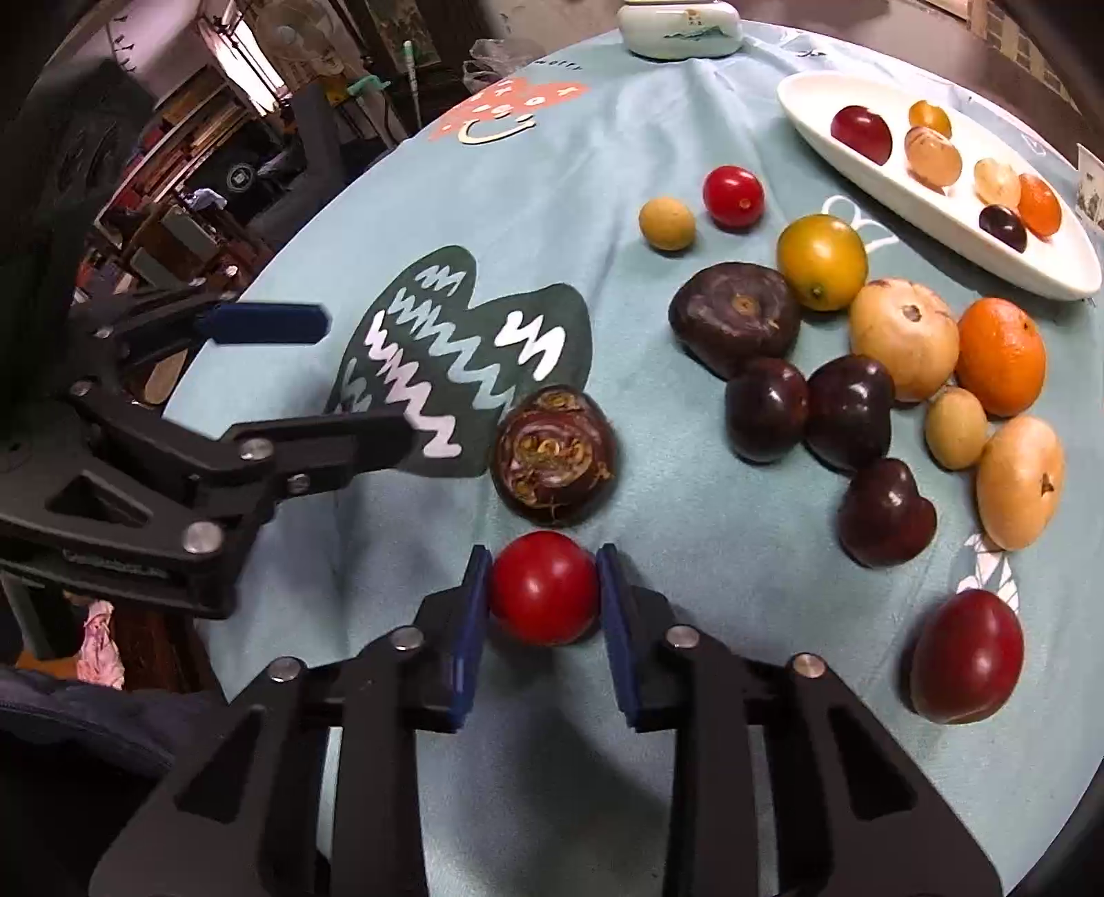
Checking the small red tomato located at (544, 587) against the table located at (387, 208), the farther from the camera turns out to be the table.
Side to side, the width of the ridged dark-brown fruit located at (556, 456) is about 3.9 cm.
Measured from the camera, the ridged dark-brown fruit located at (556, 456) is 12.1 cm away.
